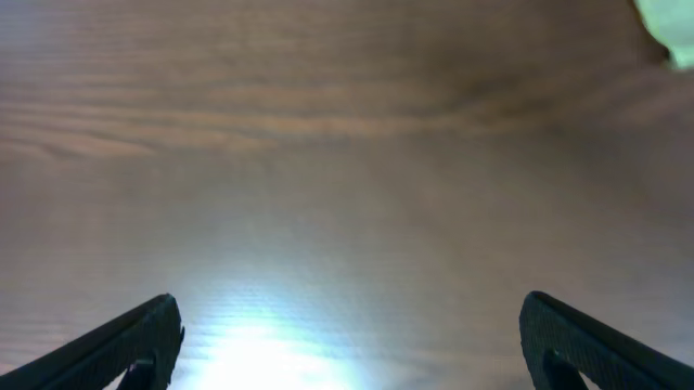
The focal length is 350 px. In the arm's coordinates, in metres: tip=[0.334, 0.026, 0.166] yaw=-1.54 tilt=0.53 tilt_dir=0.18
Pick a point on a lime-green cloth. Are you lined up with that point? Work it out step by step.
Lime-green cloth: pixel (668, 34)
Spot straight below the gripper: (364, 261)
Error right in the image ≈ 0.218 m
Error up in the image ≈ 0.165 m
Image right, in the arm's axes = (cos(yaw), sin(yaw)) = (cos(-1.54), sin(-1.54)) = (0.031, -1.000)
Image up, in the arm's axes = (-sin(yaw), cos(yaw)) = (1.000, 0.031)
Move = error right × image right + error up × image up = 0.218 × (0.031, -1.000) + 0.165 × (1.000, 0.031) = (0.172, -0.213) m
New position = tip + move = (0.334, 0.026) + (0.172, -0.213) = (0.506, -0.187) m
Length of the move = √(0.172² + (-0.213)²) = 0.274 m
Lined up (within 0.02 m)? 0.274 ≥ 0.02, so no
